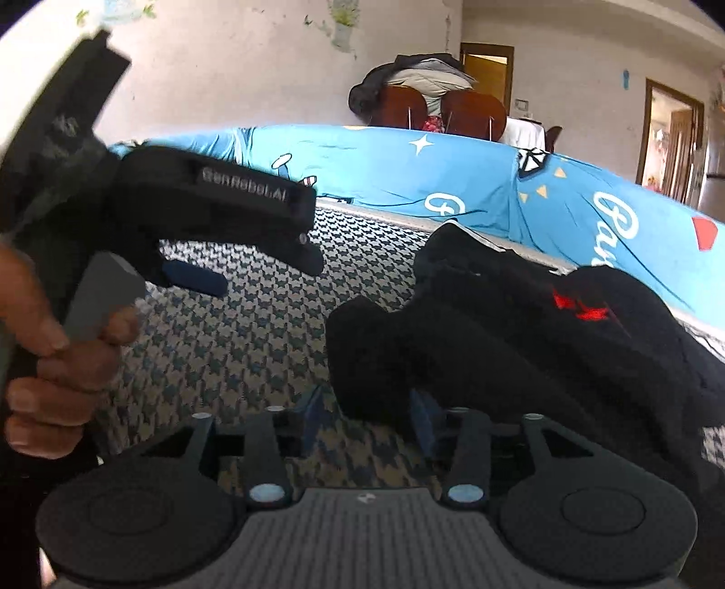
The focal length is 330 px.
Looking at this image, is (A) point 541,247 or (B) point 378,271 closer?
(B) point 378,271

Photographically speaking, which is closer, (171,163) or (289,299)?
(171,163)

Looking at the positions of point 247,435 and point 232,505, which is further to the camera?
point 247,435

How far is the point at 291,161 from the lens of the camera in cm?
72.5

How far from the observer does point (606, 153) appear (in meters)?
2.861

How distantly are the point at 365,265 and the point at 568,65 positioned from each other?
440.1cm

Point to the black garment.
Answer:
(521, 335)

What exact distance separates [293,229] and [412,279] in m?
0.269

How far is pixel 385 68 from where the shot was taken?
1.458 m

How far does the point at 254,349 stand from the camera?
10.47 inches

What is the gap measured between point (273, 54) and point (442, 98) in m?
0.904

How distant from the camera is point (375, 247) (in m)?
0.473

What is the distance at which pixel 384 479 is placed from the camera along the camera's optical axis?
0.565 feet

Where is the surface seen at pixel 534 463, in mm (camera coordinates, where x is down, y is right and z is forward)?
(33, 37, 63)

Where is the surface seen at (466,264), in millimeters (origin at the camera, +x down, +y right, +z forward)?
(-60, 120, 388)

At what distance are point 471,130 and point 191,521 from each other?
6.107 ft

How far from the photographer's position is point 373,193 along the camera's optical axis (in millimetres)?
626

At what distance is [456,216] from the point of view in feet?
1.793
